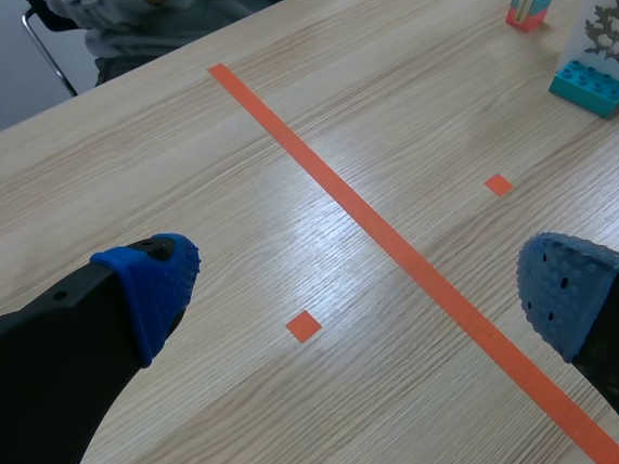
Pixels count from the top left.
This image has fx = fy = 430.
Tell me the distance from the viewpoint to the cyan brick near (x=590, y=86). Answer: 0.41 m
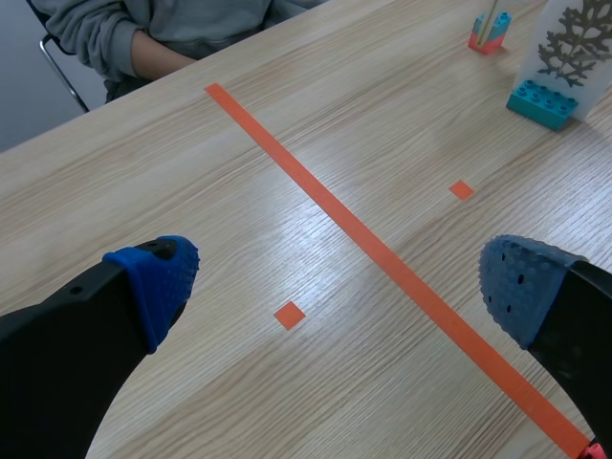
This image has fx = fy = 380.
Tell me the distance from the viewpoint to the surface at (x=450, y=125). Answer: 0.43 m
